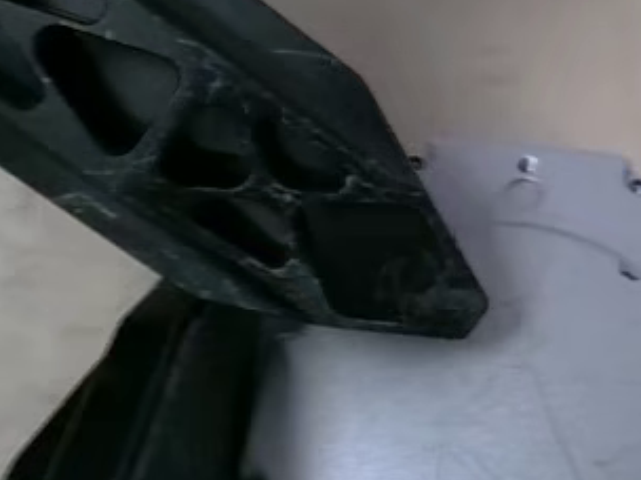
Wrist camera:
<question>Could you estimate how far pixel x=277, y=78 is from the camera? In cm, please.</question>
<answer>Pixel x=277, y=78 sits about 7.4 centimetres away.</answer>
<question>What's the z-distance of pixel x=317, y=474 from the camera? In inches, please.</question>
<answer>3.4 inches, roughly.</answer>
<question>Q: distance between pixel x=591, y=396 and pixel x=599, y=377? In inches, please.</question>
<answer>Around 0.1 inches.</answer>
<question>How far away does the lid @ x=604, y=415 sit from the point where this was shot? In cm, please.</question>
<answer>About 8.5 centimetres.</answer>
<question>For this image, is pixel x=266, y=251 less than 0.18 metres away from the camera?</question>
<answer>Yes.</answer>
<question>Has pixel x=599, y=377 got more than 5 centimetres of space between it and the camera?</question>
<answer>Yes.</answer>
